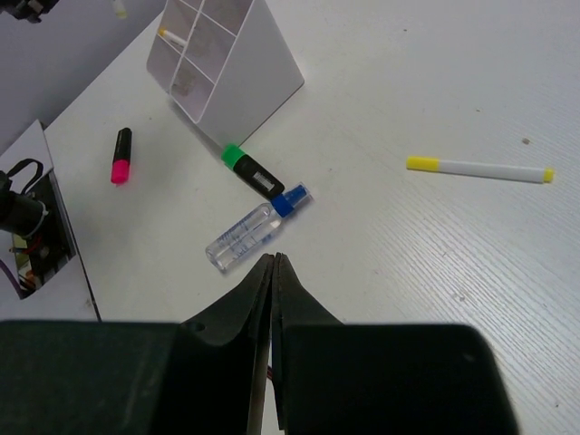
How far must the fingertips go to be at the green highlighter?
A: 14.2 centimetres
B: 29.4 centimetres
B: 29.4 centimetres

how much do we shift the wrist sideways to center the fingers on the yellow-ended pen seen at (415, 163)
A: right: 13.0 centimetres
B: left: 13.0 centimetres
A: right: 13.0 centimetres

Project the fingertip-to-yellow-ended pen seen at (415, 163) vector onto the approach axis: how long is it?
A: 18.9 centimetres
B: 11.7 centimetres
A: 18.9 centimetres

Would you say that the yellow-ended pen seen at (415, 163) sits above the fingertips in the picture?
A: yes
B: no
A: yes

